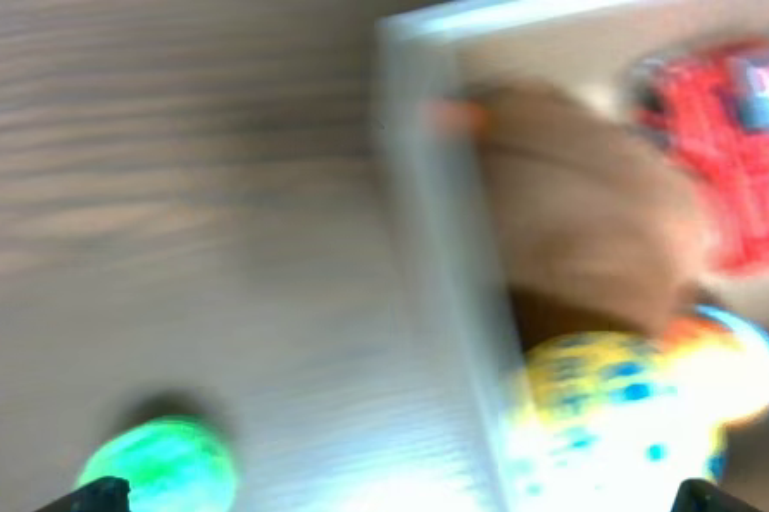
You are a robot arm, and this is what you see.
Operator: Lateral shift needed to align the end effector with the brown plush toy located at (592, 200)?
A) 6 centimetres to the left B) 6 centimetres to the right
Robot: B
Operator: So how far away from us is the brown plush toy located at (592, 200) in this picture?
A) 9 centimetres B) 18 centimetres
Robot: B
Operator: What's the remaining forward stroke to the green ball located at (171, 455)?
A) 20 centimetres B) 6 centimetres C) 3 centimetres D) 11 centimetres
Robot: D
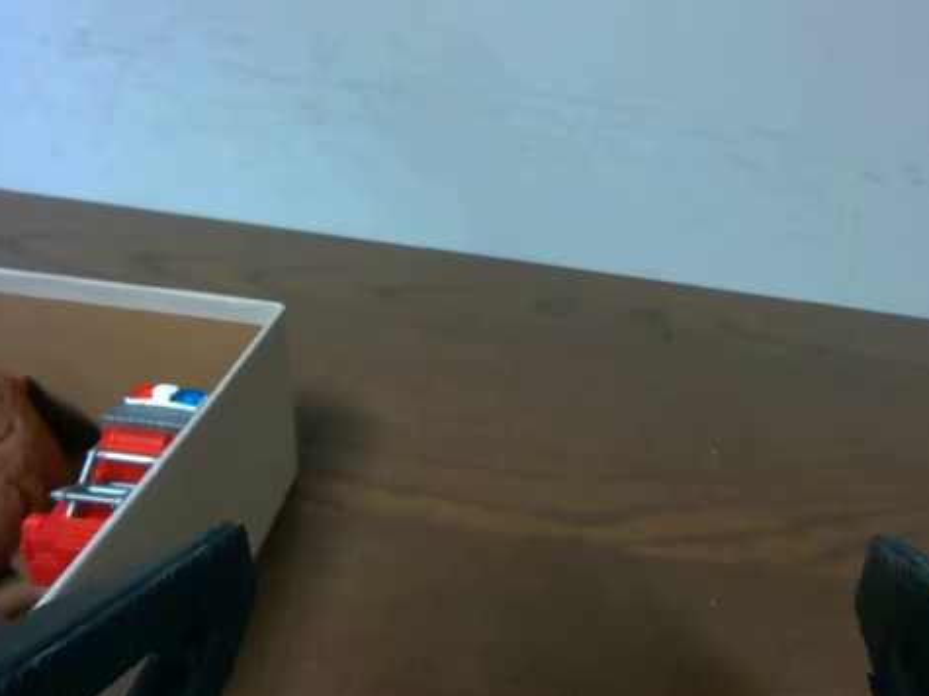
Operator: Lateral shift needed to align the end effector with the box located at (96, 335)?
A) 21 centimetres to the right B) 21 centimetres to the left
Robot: B
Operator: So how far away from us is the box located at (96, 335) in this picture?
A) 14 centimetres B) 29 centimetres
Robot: B
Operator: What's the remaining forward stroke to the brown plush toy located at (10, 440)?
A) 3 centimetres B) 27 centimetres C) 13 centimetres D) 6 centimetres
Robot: C
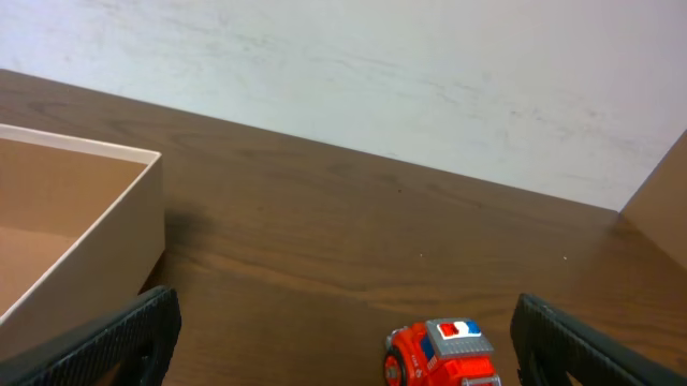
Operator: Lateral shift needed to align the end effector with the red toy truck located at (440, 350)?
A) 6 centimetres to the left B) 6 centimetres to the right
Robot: B
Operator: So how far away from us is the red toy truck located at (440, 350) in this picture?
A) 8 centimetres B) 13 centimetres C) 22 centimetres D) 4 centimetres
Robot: C
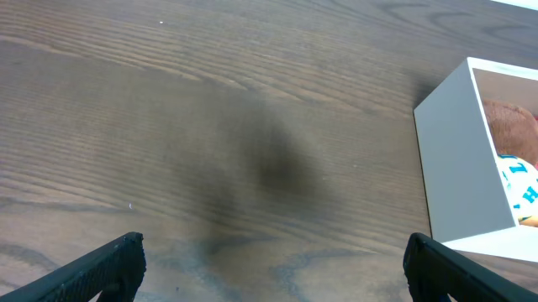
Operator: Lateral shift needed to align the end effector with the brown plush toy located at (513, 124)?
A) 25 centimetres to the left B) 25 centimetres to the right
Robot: B
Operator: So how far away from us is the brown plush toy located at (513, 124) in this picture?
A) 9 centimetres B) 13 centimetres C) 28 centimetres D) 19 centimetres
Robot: C
